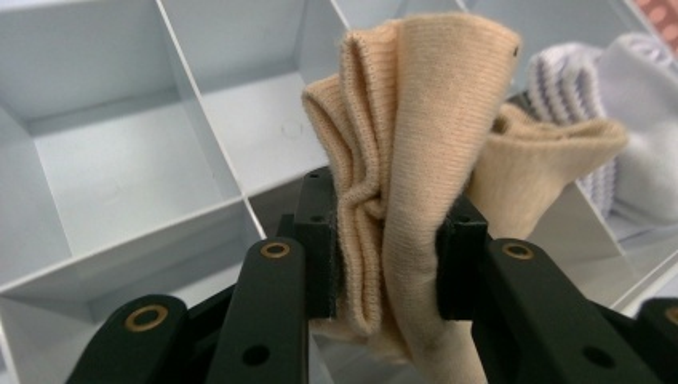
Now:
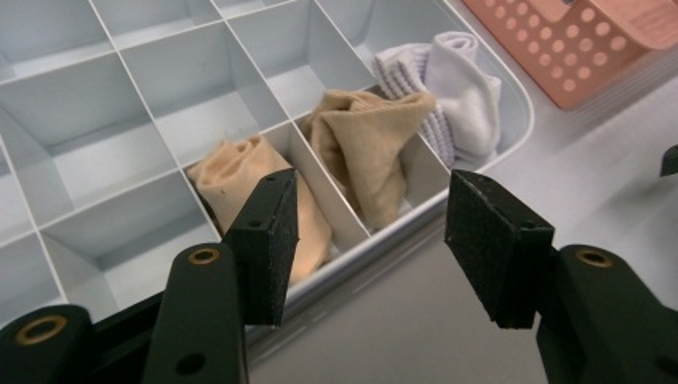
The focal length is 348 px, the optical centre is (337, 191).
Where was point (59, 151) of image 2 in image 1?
[44, 130]
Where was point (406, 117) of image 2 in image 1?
[594, 157]
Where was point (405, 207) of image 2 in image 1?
hidden
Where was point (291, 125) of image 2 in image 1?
hidden
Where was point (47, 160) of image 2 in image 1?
[24, 143]
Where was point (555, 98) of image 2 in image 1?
hidden
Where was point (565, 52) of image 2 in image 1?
out of view
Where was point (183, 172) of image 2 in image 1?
[247, 201]
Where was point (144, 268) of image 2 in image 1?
hidden
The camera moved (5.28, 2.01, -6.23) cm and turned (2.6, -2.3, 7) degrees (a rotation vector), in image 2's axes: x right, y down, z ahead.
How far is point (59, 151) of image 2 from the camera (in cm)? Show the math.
Same point in image 1: (44, 130)
Lens distortion: small
With the camera's turn undone = (44, 130) rotated by (-2.6, 2.3, -7) degrees = (64, 182)
Disparity in y = 182 − 151 = 31 px
Pixels from centre = 182 − 191 = -9 px
Depth = (focal length × move down − pixels from centre × move ahead) / disparity = (348 × 2.01 − (-9) × (-6.23)) / 31 = (699.48 − 56.07) / 31 = 643.41 / 31 = 20.8 cm
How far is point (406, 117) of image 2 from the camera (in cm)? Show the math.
Same point in image 1: (594, 157)
Lens distortion: small
With the camera's turn undone = (594, 157) rotated by (-2.6, 2.3, -7) degrees = (609, 139)
Disparity in x = 609 − 406 = 203 px
Pixels from centre = 609 − 337 = 272 px
Depth = (focal length × move right − pixels from centre × move ahead) / disparity = (348 × 5.28 − 272 × (-6.23)) / 203 = (1837.44 − (-1694.56)) / 203 = 3532 / 203 = 17.4 cm
